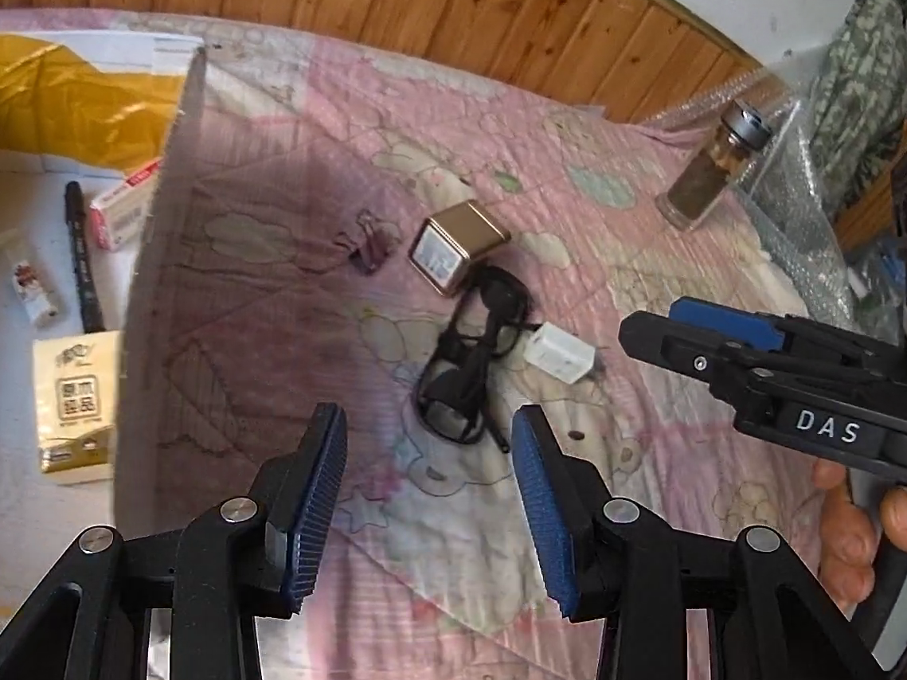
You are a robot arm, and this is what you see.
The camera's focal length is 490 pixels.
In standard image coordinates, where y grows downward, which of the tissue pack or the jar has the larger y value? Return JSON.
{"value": "the tissue pack"}
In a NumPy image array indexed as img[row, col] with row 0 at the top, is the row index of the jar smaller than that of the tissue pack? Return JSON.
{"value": "yes"}
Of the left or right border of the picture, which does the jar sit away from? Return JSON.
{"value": "left"}
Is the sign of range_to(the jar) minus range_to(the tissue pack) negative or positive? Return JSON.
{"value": "positive"}
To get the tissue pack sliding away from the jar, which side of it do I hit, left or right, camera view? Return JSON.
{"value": "right"}
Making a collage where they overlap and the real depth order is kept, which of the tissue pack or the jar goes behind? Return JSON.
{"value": "the jar"}
